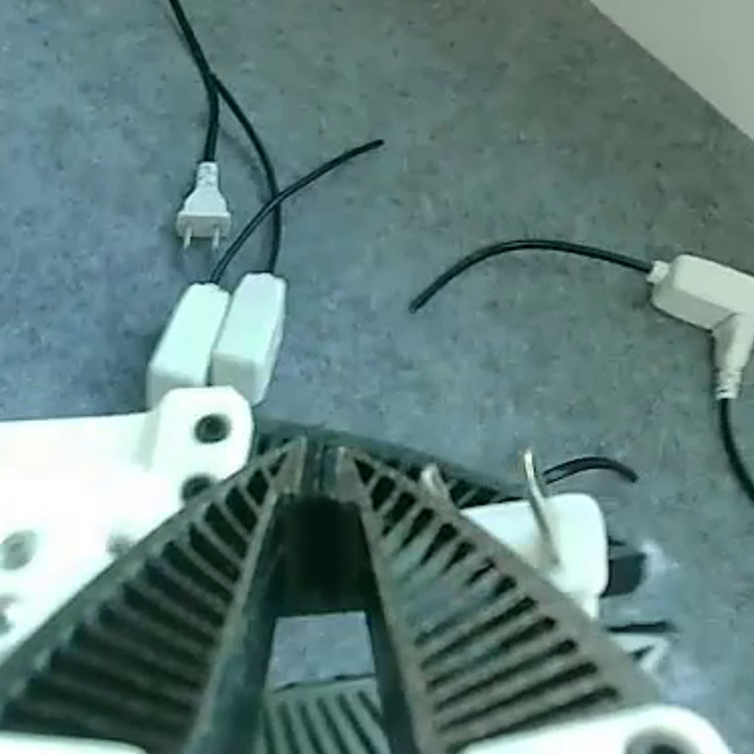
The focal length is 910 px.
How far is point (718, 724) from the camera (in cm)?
33.9
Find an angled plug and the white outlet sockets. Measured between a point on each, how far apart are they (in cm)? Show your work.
Angled plug: pixel (710, 292), depth: about 42.5 cm
White outlet sockets: pixel (225, 342), depth: about 35.5 cm
Gap across the image: about 21.4 cm
Depth gap = 42.5 - 35.5 = 7.0 cm
Total distance = sqrt(gap across the image^2 + depth gap^2) = sqrt(21.4^2 + 7.0^2) = 22.5 cm
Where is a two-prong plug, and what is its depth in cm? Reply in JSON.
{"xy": [205, 219], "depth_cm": 40.8}
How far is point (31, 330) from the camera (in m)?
0.376
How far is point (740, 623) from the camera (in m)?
0.361
